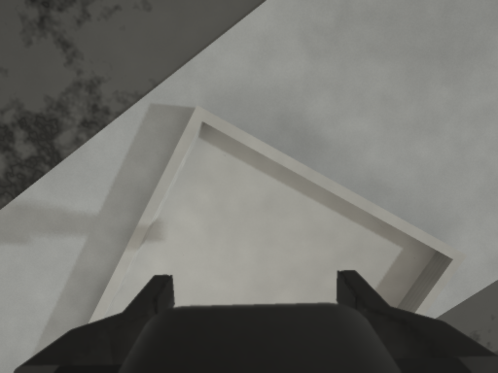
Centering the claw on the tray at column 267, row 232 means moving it 0.9cm to the right and 0.6cm up.
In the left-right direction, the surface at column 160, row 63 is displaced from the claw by 5.2cm to the left.
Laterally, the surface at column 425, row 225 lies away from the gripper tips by 10.9cm to the right.
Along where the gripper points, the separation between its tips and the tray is 5.4cm.
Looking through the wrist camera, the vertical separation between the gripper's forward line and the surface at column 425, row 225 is 0.9cm up.
